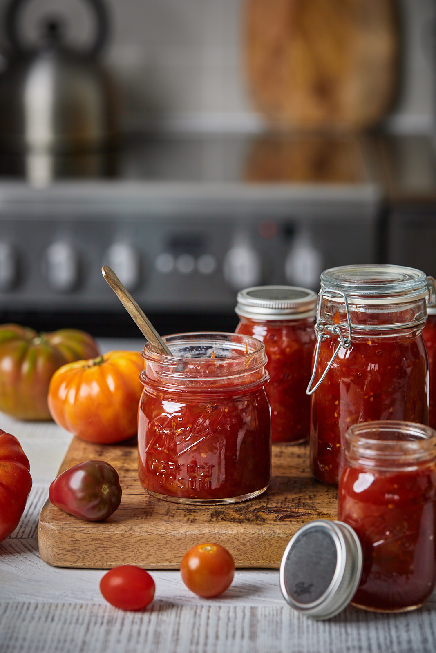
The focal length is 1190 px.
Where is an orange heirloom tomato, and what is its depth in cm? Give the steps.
Location: (98, 396)
Opposite edges: (55, 422), (142, 368)
Size in pixels = √((142 - 55)² + (422 - 368)²) = 102 px
Physical size ≈ 8.7 cm
Depth = focal length · physical size / size in pixels = 1190 · 8.7 / 102 = 101.5 cm
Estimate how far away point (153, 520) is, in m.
0.869
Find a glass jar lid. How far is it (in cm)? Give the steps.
Location: (376, 283)
Opposite edges: (321, 280), (425, 285)
Size in pixels = √((425 - 321)² + (285 - 280)²) = 104 px
Physical size ≈ 7.8 cm
Depth = focal length · physical size / size in pixels = 1190 · 7.8 / 104 = 89.2 cm
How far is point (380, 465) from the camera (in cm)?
77.5
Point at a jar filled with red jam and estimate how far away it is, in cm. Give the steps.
Location: (366, 355)
Opposite edges: (333, 483), (390, 265)
Size in pixels = √((390 - 333)² + (483 - 265)²) = 225 px
Physical size ≈ 16.6 cm
Depth = focal length · physical size / size in pixels = 1190 · 16.6 / 225 = 87.8 cm
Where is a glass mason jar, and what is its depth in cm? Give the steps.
Location: (204, 419)
Opposite edges: (200, 503), (209, 333)
Size in pixels = √((209 - 200)² + (503 - 333)²) = 170 px
Physical size ≈ 12.7 cm
Depth = focal length · physical size / size in pixels = 1190 · 12.7 / 170 = 88.9 cm
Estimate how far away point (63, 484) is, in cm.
86.1
